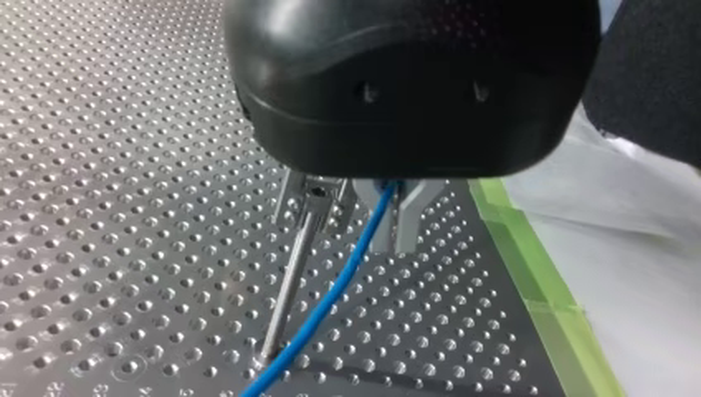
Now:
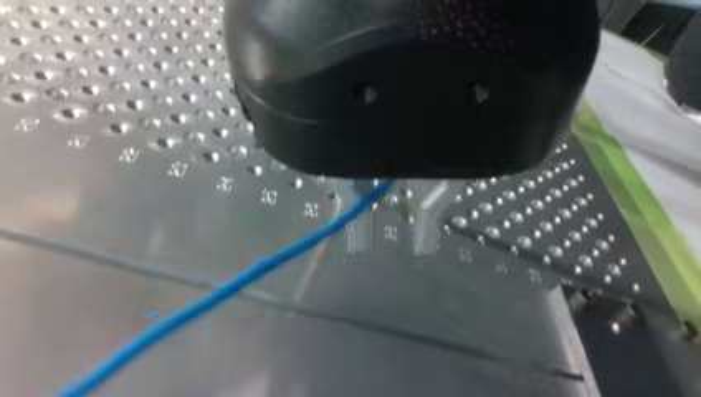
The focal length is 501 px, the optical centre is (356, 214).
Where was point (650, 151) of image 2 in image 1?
[557, 214]
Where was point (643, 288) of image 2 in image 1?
[541, 389]
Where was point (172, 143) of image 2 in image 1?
[94, 362]
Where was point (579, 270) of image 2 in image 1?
[480, 387]
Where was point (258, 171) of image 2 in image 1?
[176, 368]
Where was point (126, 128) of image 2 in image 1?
[50, 358]
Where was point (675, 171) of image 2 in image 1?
[580, 231]
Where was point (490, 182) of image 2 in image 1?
[398, 308]
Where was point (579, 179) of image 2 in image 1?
[485, 274]
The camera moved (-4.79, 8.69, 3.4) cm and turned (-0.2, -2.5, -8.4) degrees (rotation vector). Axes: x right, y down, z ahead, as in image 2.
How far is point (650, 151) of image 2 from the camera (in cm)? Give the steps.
In image 1: (557, 214)
Lens distortion: small
Corrected for the turn = (557, 214) rotated by (0.2, 2.5, 8.4) degrees = (581, 244)
Shift in y = 244 - 151 = 93 px
Pixels from centre = 244 - 214 = 30 px
Depth = (focal length * move down - pixels from centre * move ahead) / shift = (501 * 8.69 - 30 * 3.4) / 93 = (4353.69 - 102) / 93 = 4251.69 / 93 = 45.7 cm
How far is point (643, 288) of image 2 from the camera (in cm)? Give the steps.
In image 1: (541, 389)
Lens distortion: small
Corrected for the turn = (541, 389) rotated by (0.2, 2.5, 8.4) degrees = (538, 417)
Shift in y = 417 - 288 = 129 px
Pixels from centre = 417 - 214 = 203 px
Depth = (focal length * move down - pixels from centre * move ahead) / shift = (501 * 8.69 - 203 * 3.4) / 129 = (4353.69 - 690.2) / 129 = 3663.49 / 129 = 28.4 cm
